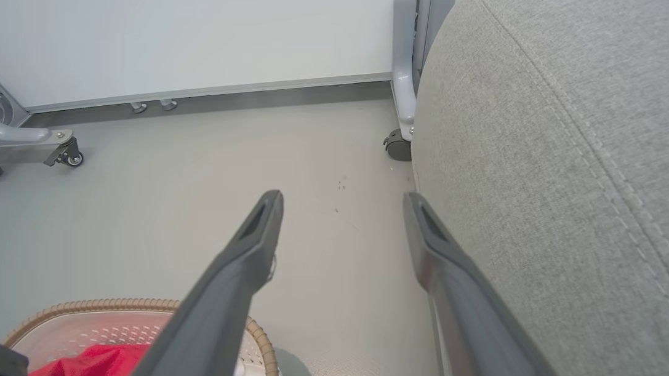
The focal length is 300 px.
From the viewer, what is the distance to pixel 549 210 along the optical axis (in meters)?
0.147

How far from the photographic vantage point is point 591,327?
119 mm

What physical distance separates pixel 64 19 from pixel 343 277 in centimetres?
73.5

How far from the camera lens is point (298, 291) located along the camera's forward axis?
1.475 feet

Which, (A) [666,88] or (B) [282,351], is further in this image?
(B) [282,351]

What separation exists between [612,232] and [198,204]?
58.7cm

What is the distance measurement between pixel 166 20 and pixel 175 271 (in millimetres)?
477

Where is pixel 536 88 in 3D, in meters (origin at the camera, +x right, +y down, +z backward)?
(0.121, -0.060, -0.177)

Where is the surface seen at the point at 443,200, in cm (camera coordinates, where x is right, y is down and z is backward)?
(9.3, 1.1, -25.9)

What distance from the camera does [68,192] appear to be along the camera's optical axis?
0.636 meters

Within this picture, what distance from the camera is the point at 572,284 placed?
13.0 cm

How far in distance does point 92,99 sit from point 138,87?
0.463ft

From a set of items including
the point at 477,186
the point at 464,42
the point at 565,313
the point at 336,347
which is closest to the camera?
the point at 565,313

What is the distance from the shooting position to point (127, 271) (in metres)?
0.502

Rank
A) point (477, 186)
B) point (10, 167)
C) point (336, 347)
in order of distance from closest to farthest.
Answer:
point (477, 186) < point (336, 347) < point (10, 167)

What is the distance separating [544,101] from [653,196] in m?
0.075

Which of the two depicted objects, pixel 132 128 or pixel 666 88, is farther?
pixel 132 128

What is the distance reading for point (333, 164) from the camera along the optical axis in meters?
0.599

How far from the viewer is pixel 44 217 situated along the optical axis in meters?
0.598

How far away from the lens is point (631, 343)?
0.348 ft

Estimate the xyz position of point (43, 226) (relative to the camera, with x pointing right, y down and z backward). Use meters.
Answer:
(-0.585, 0.078, -0.584)

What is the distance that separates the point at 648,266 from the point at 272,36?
24.92 inches
